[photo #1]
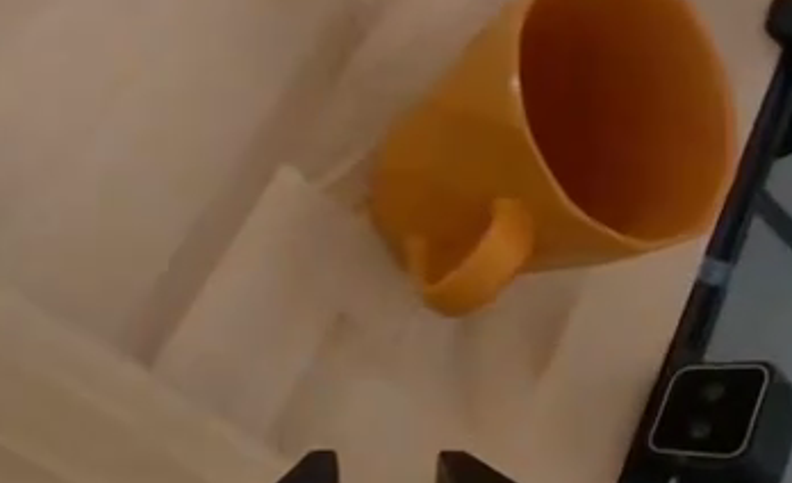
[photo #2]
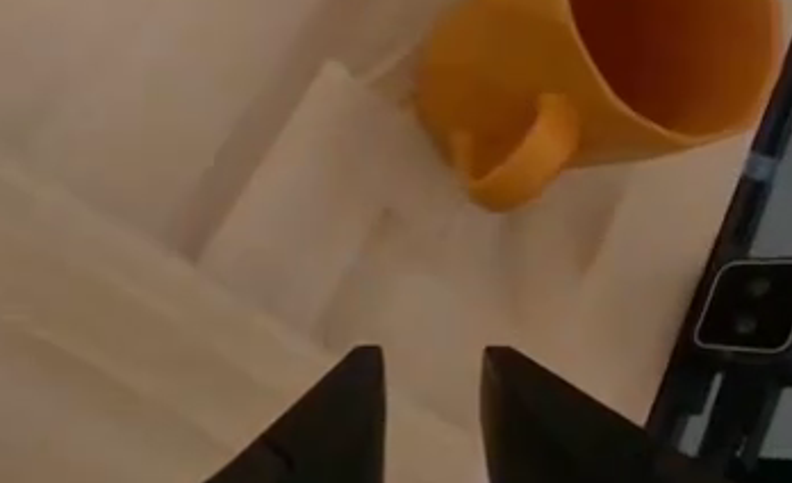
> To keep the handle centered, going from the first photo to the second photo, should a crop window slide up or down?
up
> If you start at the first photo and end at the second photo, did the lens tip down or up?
down
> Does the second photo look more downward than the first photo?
yes
